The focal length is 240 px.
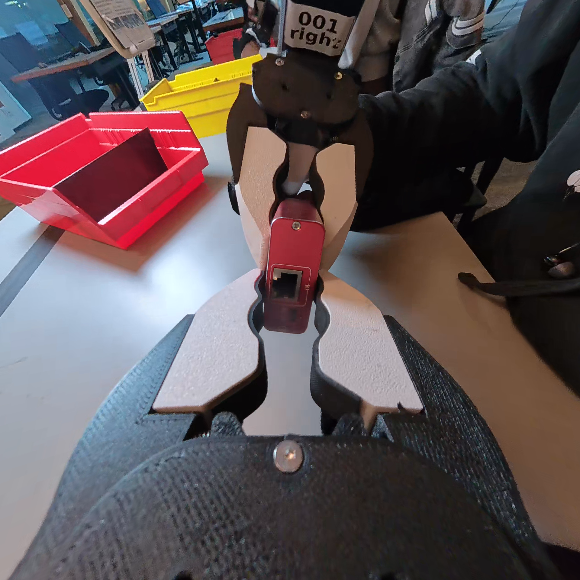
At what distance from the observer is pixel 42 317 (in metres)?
0.296

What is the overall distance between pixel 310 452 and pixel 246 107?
7.35 inches

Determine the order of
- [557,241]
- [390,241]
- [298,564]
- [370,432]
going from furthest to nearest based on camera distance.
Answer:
[390,241] > [557,241] > [370,432] > [298,564]

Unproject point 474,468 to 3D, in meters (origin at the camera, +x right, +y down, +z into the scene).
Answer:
(0.039, 0.038, 0.052)

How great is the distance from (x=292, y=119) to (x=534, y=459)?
0.258 meters

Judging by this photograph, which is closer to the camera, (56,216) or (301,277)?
(301,277)

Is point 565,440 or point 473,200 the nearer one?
point 565,440

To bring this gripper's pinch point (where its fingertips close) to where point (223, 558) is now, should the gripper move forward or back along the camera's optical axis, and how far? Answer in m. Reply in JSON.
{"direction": "back", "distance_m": 0.106}

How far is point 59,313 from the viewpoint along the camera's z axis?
11.62 inches

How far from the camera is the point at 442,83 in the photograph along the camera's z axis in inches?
10.78

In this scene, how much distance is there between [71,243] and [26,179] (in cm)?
16.6

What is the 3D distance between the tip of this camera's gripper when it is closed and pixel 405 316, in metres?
0.130

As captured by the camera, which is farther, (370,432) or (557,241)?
(557,241)

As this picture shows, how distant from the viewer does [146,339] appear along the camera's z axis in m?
0.249

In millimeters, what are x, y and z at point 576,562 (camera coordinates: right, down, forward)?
(134, 127, 113)

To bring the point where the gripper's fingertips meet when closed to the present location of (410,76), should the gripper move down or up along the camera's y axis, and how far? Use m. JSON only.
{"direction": "up", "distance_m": 0.631}

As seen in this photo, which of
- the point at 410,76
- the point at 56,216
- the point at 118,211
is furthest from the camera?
the point at 410,76

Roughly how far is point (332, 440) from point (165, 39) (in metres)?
5.981

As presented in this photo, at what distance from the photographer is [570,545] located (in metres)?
0.125

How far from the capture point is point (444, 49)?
2.177ft

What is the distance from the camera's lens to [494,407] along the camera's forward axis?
0.543ft

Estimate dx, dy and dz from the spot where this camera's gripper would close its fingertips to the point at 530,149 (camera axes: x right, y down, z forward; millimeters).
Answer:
(283, -156, 142)

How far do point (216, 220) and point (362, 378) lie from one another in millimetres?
341

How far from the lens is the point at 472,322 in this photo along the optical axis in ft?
0.665

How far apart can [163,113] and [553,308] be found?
516 millimetres

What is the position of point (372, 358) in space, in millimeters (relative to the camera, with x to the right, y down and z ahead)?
(26, 22, 76)

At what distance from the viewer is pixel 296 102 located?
157mm
